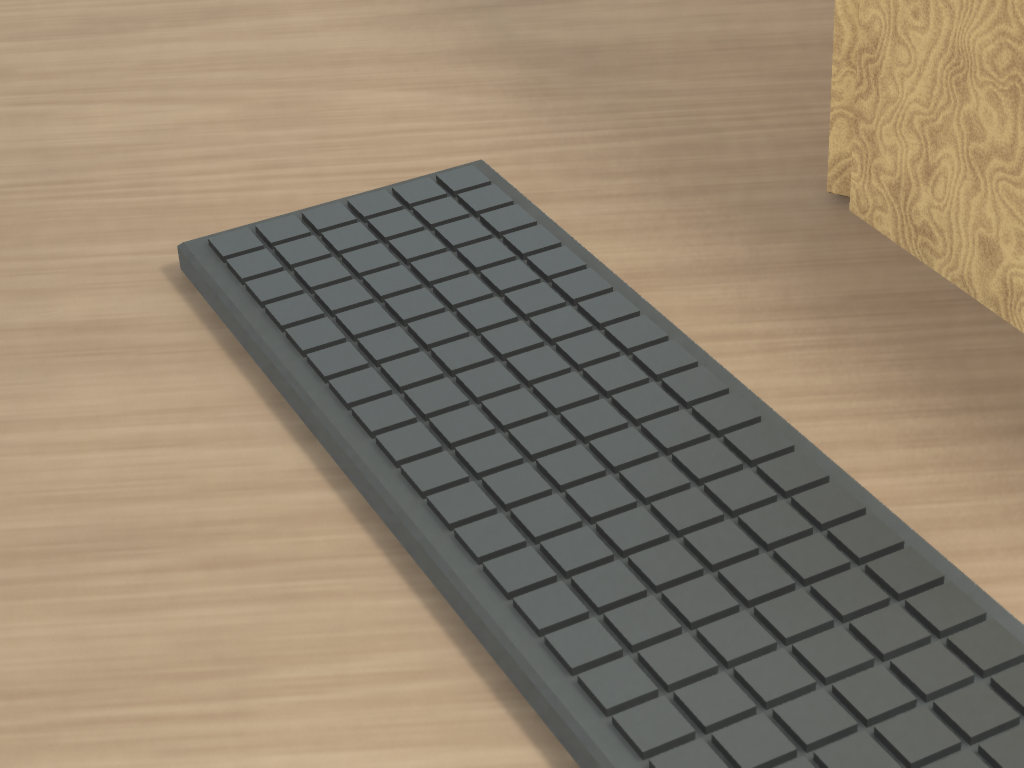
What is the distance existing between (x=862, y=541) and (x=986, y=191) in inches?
6.90

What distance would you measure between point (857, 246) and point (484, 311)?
15.5cm

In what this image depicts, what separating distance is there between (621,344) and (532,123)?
20.8 cm

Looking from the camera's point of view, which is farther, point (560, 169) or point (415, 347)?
point (560, 169)

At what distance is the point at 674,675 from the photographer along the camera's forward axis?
22.25 inches

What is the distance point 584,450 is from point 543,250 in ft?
0.429

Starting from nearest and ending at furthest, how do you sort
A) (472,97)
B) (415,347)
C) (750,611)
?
(750,611), (415,347), (472,97)

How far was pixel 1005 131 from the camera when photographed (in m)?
0.709

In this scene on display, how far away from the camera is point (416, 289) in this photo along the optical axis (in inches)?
29.39

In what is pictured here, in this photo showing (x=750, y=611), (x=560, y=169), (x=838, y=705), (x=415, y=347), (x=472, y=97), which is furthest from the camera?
(x=472, y=97)

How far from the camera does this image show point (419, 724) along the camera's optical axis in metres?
0.578

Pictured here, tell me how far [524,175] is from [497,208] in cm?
5.9

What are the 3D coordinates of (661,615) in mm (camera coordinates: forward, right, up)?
(586, 42, -65)

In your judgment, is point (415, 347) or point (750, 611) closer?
point (750, 611)

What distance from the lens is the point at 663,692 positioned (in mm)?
564

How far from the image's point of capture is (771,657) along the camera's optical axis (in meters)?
0.569

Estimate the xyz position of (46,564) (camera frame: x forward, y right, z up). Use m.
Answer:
(0.647, -0.144, -0.056)

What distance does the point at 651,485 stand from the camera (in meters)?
0.638

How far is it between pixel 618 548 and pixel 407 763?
94 mm

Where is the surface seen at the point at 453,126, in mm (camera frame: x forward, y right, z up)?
(890, -25, 110)

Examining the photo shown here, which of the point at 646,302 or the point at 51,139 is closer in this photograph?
the point at 646,302

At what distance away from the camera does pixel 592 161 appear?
2.811ft

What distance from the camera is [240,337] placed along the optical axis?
2.441ft
